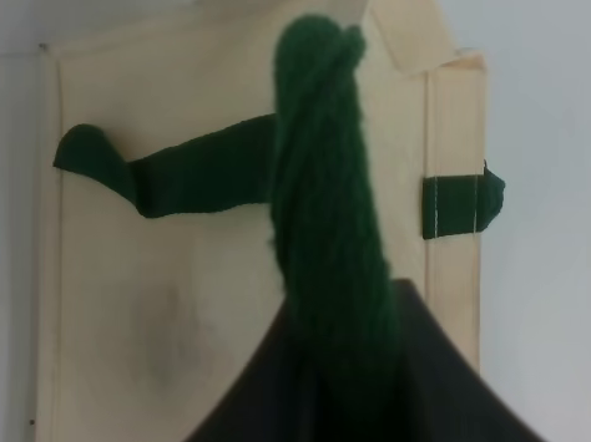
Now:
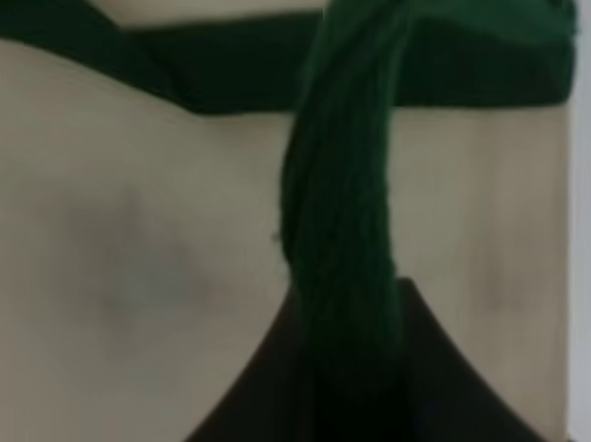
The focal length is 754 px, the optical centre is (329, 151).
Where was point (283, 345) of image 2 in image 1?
on the gripper
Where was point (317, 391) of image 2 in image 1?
on the gripper
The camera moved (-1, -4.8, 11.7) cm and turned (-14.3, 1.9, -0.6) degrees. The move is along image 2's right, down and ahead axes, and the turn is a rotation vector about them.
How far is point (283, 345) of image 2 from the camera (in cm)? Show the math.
Match in image 1: it moves with the camera, so can't triangulate
Depth ~ 9.8 cm
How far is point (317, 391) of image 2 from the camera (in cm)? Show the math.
Match in image 1: it moves with the camera, so can't triangulate
Depth ~ 9.1 cm
